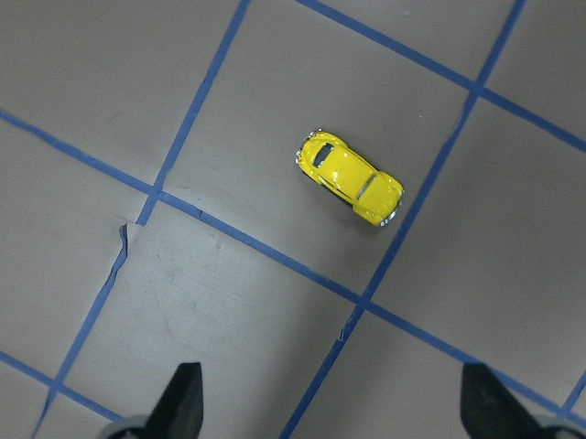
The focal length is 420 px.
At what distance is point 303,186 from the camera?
431 millimetres

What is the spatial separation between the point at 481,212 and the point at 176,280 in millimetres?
320

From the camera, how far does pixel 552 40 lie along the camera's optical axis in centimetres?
41.1

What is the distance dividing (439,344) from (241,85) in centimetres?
33.5

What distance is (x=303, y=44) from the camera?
417 millimetres

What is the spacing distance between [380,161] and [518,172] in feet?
0.453

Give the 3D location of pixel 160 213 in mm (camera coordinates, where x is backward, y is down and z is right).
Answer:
(-436, -5, -140)

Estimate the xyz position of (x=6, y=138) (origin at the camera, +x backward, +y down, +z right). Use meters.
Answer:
(-0.433, -0.083, -0.298)

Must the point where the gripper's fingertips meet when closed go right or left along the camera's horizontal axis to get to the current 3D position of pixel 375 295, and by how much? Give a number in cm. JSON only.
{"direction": "right", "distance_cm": 7.0}

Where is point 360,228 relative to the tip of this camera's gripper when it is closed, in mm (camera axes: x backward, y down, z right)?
(-273, -49, 53)

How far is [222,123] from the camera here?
42.6 cm

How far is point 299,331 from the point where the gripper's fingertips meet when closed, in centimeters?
29.0

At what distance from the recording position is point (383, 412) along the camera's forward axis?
1.475ft

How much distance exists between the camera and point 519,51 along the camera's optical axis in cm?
41.3

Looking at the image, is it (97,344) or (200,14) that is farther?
(97,344)

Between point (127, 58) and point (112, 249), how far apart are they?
0.194 metres

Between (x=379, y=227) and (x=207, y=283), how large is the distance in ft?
0.615

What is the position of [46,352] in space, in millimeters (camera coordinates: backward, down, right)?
(-453, 144, -269)

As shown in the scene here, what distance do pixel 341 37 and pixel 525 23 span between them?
178 millimetres

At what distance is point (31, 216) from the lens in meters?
0.440

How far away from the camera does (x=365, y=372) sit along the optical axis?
0.446 metres

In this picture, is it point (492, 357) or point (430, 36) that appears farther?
point (492, 357)

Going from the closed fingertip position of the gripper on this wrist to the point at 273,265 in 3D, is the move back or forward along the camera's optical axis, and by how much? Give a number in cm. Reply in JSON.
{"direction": "forward", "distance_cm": 27.8}

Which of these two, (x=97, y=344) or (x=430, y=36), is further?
(x=97, y=344)

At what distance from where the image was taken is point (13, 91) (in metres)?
0.428
